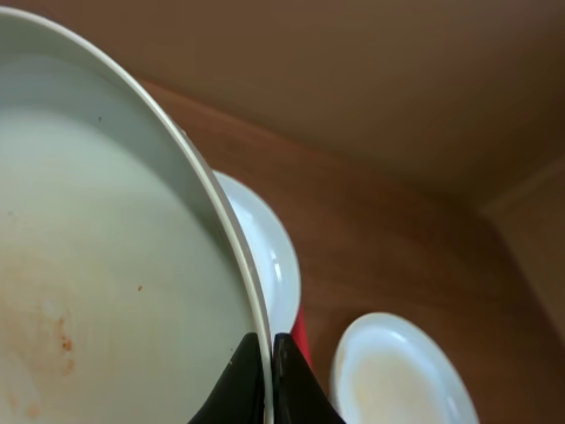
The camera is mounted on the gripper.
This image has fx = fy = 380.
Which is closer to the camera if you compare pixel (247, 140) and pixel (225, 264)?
pixel (225, 264)
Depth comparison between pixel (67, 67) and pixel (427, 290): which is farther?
pixel (427, 290)
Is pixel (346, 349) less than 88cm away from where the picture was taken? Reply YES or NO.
YES
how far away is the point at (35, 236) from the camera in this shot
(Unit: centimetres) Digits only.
12.3
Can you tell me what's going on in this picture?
A large, pale dish with reddish-brown stains fills the left side of the view near a dark gripper, with other white dishes and a bit of something red on a brown surface beyond it.
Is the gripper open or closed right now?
Closed, on the dish's rim.
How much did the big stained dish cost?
The photo can't show what it cost.
